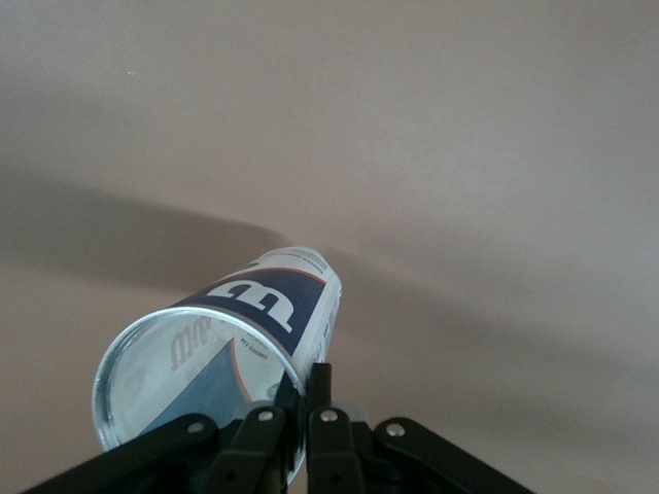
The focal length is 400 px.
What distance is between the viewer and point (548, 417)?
493 mm

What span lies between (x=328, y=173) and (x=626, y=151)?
313 millimetres

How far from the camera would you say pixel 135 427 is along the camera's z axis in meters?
0.153

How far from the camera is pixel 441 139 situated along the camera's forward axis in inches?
14.73

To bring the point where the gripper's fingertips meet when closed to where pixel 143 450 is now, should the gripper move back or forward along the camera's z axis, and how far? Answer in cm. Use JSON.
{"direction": "back", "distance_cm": 6.4}

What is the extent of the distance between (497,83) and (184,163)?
293 millimetres

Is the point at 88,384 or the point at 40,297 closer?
the point at 40,297

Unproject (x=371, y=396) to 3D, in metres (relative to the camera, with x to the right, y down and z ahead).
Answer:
(0.043, 0.161, 0.441)

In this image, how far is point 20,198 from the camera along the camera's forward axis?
0.329 metres

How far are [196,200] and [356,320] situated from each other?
0.196 meters

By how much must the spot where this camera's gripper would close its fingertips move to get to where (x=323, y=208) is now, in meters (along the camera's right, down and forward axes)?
(0.002, -0.103, 0.210)

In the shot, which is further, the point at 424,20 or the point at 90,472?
the point at 424,20

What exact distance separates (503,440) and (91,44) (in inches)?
23.32

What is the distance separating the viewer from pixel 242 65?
1.078ft

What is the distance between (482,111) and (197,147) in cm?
26.2

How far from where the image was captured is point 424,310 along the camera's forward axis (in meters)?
0.422

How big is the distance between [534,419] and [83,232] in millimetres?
539

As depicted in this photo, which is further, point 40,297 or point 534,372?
point 534,372

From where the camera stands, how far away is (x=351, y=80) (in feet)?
1.136

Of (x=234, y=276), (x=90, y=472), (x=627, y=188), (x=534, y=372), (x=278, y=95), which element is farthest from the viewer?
(x=534, y=372)

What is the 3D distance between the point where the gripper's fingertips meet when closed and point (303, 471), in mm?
270

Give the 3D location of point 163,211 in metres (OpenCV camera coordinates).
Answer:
(-0.149, -0.035, 0.350)

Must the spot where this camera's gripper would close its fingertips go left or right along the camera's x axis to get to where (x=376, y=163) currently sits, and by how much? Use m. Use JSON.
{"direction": "right", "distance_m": 0.051}

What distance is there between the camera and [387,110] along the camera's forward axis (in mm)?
358

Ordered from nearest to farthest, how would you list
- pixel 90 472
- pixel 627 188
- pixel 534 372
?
pixel 90 472
pixel 627 188
pixel 534 372

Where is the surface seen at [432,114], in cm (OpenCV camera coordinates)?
(9.2, -12.6, 36.7)

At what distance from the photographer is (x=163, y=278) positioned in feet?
1.203
